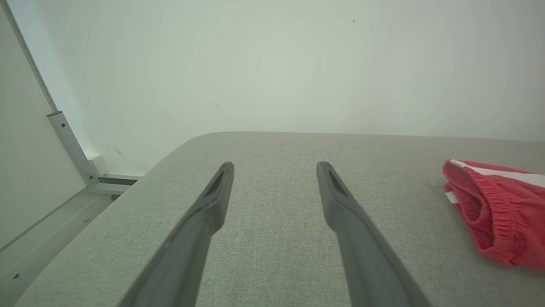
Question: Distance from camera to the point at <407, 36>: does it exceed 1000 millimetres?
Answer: nope

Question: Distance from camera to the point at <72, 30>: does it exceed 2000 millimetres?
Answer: nope

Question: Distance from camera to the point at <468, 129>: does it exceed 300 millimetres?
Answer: yep

